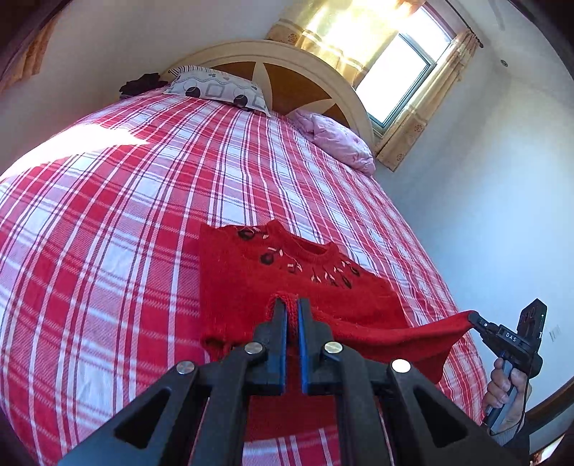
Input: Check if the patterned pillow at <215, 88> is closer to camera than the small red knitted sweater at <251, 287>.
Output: No.
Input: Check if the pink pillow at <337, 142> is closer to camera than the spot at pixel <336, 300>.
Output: No.
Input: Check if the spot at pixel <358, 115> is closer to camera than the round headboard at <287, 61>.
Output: No.
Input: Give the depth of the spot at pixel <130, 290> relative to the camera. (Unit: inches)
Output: 8.2 in.
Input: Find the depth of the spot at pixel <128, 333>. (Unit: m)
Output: 0.174 m.
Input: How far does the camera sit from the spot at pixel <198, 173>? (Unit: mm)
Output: 422 mm.
